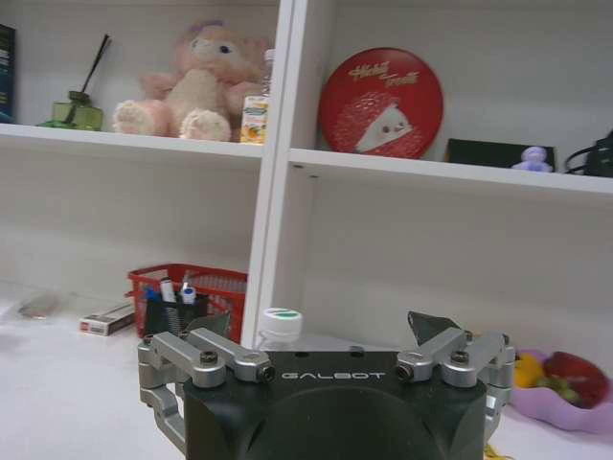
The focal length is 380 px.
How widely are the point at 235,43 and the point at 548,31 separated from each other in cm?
56.5

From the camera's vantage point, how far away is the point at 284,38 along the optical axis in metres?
0.519

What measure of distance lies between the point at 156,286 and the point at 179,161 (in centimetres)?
24.3

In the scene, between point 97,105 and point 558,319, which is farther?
point 97,105

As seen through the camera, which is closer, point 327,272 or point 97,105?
point 327,272

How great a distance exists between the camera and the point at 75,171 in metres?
0.871

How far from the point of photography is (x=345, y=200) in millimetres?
749

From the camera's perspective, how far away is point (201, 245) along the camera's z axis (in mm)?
813

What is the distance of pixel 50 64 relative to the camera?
87.2 centimetres

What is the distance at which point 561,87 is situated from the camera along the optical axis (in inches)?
25.97

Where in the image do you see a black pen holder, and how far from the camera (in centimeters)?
[173, 307], 54.3 centimeters

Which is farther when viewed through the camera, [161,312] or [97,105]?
[97,105]

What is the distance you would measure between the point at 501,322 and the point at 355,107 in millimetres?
479

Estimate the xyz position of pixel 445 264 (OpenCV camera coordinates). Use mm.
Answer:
(275, 61, 712)

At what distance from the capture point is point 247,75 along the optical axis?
0.709 metres

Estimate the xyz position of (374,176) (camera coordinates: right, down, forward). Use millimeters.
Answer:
(112, -86, 578)

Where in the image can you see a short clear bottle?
(280, 325)

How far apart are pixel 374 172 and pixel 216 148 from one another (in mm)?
231

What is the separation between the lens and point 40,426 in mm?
397
